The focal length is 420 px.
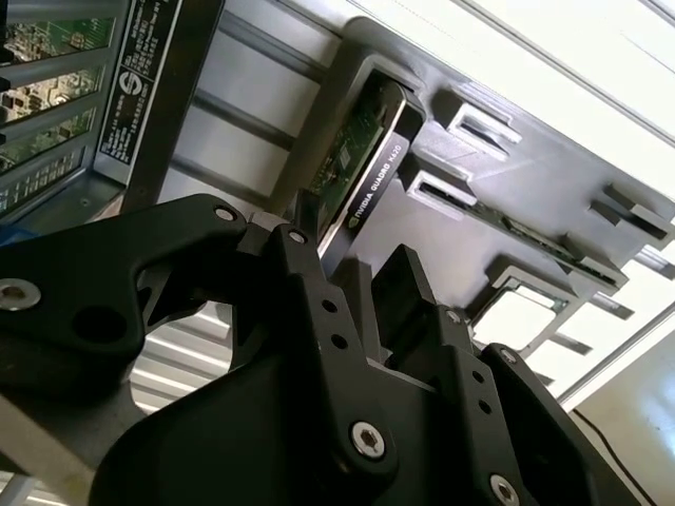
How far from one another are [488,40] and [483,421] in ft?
0.62

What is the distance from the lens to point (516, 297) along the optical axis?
25.7 cm

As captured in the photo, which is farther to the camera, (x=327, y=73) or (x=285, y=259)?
(x=327, y=73)

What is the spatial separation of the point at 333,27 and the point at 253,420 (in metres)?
0.19

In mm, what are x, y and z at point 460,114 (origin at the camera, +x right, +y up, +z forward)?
(57, 64, 191)

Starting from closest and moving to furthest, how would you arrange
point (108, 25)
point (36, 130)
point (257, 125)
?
point (36, 130) → point (108, 25) → point (257, 125)

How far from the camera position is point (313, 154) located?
222mm

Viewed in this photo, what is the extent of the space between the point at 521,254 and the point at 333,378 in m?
0.22

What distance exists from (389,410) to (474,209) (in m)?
0.17

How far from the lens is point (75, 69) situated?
157 mm

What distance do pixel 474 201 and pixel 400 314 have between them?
106 mm

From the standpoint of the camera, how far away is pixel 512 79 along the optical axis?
0.690ft

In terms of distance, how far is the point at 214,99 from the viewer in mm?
215

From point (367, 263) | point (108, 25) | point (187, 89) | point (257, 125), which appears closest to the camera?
point (108, 25)

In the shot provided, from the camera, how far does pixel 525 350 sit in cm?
29.0

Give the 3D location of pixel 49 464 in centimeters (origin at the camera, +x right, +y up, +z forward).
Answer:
(-4.0, -3.0, 5.8)

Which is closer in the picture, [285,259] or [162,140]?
[285,259]

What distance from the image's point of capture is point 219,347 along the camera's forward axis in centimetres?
31.1

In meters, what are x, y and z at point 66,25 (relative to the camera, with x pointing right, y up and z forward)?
(-0.116, 0.098, 0.178)

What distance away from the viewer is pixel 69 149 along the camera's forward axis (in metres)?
0.18

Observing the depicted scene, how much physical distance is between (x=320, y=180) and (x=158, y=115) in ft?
0.28

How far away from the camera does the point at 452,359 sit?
9.8cm
